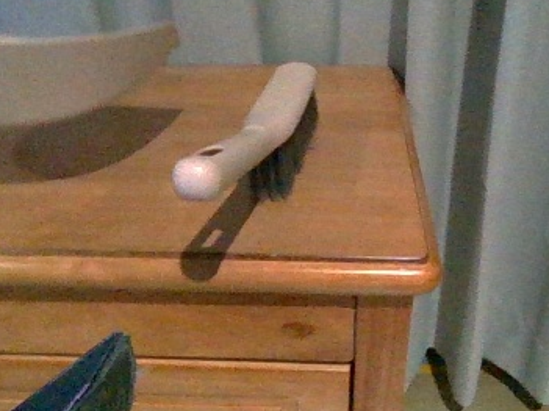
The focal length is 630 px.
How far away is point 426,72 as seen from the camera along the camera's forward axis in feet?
2.20

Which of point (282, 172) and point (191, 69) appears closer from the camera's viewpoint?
point (282, 172)

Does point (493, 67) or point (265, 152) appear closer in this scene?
point (265, 152)

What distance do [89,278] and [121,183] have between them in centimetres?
10.0

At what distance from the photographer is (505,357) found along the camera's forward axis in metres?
0.92

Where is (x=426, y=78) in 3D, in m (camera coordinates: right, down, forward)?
(0.167, -0.139, 0.675)

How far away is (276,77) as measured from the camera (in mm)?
569

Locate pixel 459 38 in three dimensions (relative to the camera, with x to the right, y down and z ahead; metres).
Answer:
(0.204, -0.185, 0.674)

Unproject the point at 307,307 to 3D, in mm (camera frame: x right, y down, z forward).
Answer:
(22, 68, 415)

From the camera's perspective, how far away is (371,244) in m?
0.40

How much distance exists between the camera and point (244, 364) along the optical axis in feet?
1.46

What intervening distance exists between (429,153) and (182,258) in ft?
1.38

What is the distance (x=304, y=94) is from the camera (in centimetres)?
51.9

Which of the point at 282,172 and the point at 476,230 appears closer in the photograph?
the point at 282,172

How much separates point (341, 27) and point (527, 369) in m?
0.59

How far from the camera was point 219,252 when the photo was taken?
1.315 ft

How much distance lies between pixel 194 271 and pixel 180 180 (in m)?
0.11

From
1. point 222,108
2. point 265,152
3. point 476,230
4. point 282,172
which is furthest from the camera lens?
point 476,230

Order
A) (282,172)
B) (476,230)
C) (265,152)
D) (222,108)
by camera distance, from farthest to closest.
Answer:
(476,230) > (222,108) > (282,172) > (265,152)

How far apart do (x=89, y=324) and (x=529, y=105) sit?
1.741 ft

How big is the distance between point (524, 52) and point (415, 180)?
10.72 inches

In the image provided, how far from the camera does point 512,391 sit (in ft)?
3.06

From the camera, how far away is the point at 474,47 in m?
0.69
